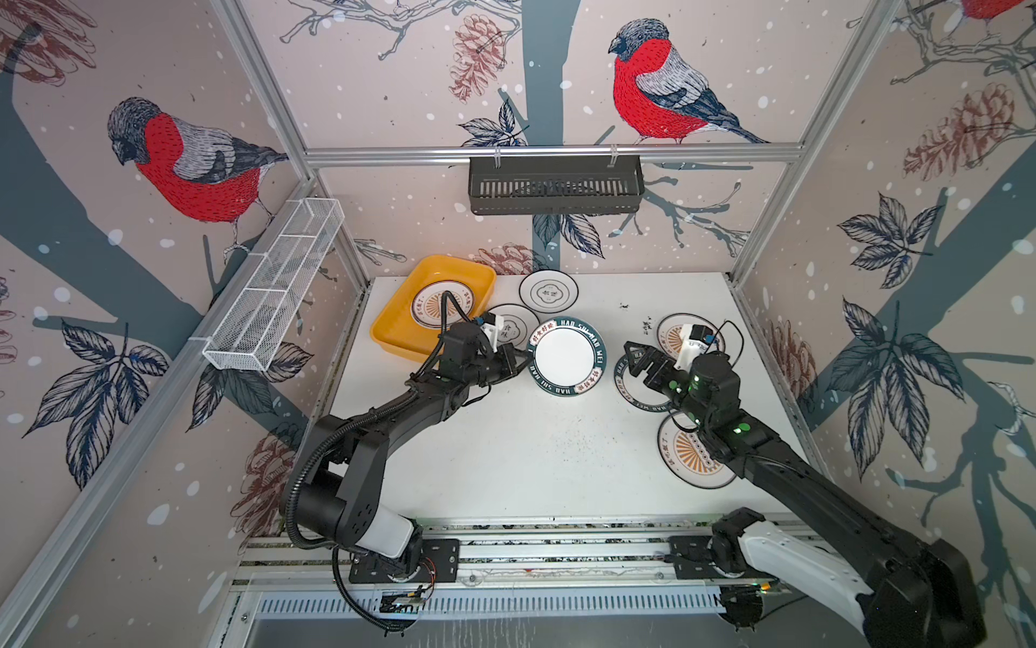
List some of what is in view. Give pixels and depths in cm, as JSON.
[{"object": "black hanging wire basket", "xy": [613, 184], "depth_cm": 95.0}]
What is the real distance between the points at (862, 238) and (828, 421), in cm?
41.7
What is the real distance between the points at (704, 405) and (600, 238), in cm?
66.5
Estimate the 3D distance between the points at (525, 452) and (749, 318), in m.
0.796
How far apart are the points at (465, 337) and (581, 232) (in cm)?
61.0
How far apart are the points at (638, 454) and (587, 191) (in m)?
0.679
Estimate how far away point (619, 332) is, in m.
1.105
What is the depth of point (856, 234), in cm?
79.2
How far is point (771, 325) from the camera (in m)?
1.093
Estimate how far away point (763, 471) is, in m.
0.536
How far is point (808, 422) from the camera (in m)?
0.967
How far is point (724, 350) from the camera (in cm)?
103.7
